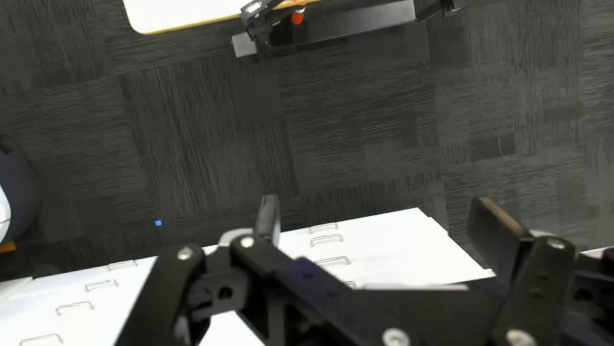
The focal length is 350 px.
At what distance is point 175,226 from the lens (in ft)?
4.995

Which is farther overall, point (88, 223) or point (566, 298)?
point (88, 223)

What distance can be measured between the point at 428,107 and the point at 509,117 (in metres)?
0.350

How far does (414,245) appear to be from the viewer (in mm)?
1090

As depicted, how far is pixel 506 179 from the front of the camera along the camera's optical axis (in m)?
1.528

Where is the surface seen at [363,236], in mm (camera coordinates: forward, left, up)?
(1218, -192, -216)

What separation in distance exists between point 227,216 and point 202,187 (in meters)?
0.164

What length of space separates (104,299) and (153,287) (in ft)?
4.100

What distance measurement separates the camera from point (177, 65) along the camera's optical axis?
1377 millimetres

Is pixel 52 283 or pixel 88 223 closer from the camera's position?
pixel 52 283

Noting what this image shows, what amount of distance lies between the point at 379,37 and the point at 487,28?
0.425 metres

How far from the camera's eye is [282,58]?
1.382 m

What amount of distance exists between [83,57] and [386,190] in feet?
4.338

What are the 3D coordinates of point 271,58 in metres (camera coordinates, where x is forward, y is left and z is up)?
(1.382, 0.144, 0.452)

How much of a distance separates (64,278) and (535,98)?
1992 mm

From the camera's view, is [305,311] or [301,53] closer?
[305,311]

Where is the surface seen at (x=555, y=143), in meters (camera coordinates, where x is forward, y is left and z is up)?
(1.502, -1.052, 0.131)

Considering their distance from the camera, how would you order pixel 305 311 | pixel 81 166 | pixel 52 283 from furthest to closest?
pixel 81 166, pixel 52 283, pixel 305 311

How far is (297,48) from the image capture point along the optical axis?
4.516 ft

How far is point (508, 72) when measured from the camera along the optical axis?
1.426 metres

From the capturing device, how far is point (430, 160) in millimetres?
1495

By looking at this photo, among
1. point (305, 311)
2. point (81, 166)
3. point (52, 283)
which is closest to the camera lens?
point (305, 311)

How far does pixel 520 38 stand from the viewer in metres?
1.398
